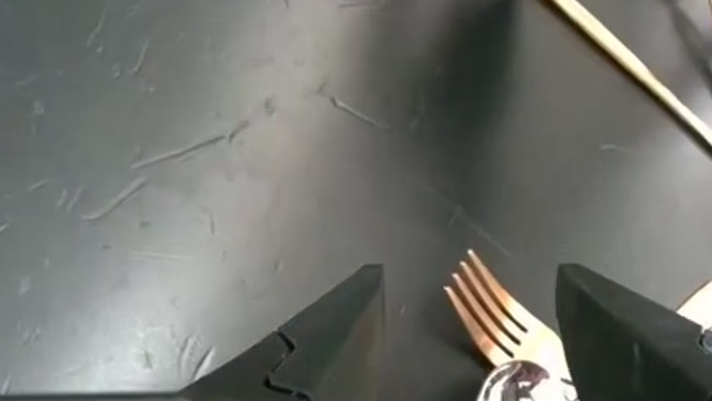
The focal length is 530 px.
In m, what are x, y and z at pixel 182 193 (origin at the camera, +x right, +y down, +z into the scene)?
(-0.065, -0.003, 0.213)

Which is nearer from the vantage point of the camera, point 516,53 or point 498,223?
point 498,223

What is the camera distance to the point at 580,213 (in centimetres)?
23.7

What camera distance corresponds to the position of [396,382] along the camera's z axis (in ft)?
0.646

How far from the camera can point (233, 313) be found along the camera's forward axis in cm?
19.9

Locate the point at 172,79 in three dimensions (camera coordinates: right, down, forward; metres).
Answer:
(-0.075, -0.050, 0.231)

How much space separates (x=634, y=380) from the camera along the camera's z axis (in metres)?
0.071

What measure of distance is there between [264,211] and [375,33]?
10.5 centimetres

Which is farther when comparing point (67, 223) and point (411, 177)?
point (411, 177)

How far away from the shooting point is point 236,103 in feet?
0.757

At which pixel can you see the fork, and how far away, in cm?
(488, 313), 20.6 cm

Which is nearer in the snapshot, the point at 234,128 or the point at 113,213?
the point at 113,213

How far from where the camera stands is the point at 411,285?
8.34 inches

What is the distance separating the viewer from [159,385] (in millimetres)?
186

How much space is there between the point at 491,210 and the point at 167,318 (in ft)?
0.444

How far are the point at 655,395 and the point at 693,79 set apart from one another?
28.3 centimetres

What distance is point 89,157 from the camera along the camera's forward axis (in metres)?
0.213

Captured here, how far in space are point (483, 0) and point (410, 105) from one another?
8.4 cm
